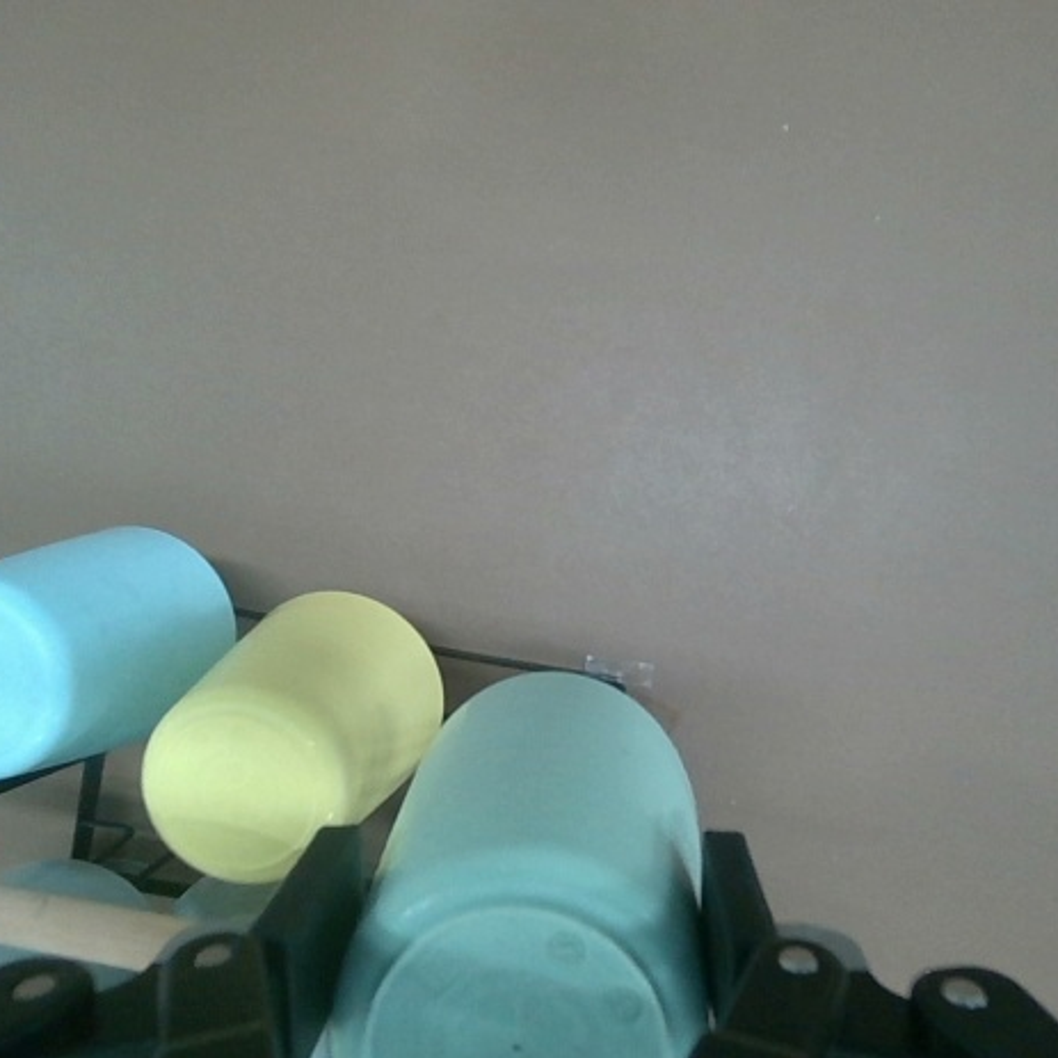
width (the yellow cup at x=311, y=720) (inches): 2.4
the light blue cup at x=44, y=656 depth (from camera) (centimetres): 23.8
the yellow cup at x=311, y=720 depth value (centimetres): 24.3
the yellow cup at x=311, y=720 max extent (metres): 0.100
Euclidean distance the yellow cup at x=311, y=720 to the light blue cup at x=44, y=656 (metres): 0.074
